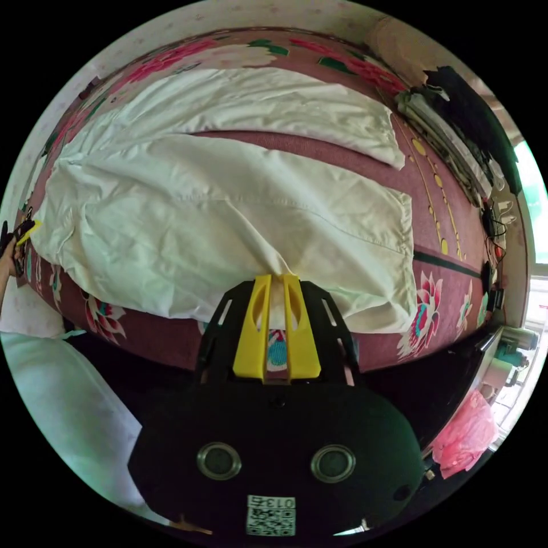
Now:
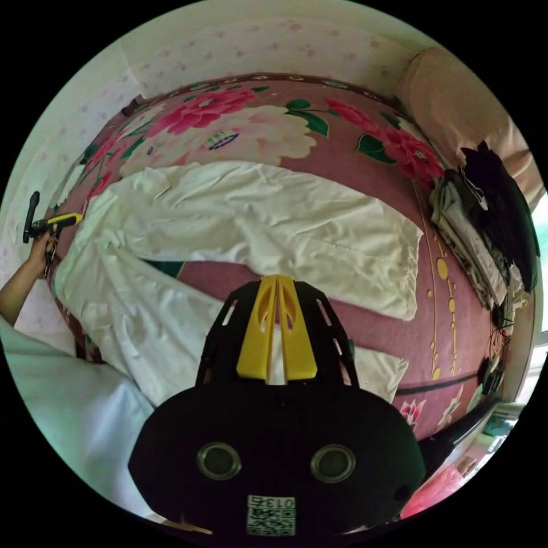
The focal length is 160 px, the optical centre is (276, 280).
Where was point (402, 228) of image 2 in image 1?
[370, 106]
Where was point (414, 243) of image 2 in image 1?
[384, 114]
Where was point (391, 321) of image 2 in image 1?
[382, 169]
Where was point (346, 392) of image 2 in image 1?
on the gripper
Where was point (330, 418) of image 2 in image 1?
on the gripper
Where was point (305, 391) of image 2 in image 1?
on the gripper
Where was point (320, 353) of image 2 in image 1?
on the gripper
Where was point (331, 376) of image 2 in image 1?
on the gripper
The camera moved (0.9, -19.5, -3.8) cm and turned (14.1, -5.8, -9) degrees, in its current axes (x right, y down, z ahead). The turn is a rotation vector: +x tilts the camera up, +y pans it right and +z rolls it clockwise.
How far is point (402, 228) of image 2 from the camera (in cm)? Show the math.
Match in image 1: (370, 106)
Lens distortion: too large to triangulate
Depth by eye ≈ 29.6 cm
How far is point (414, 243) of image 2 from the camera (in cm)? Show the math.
Match in image 1: (384, 114)
Lens distortion: too large to triangulate
Depth by eye ≈ 28.4 cm
